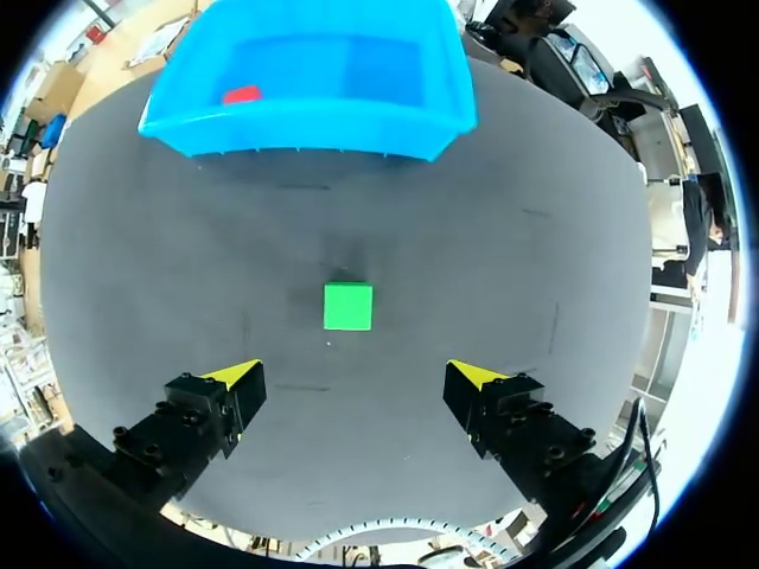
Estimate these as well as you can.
### From this photo, how wide is the green cube located at <349, 306>? Use cm. Leave out the unit.
3.1

### How far away from the viewer does the blue box sit? Use cm. Leave out the unit.
13.1

### How far off is the green cube located at <349, 306> from whoever took this picture? Use cm. Leave out the unit.
15.6

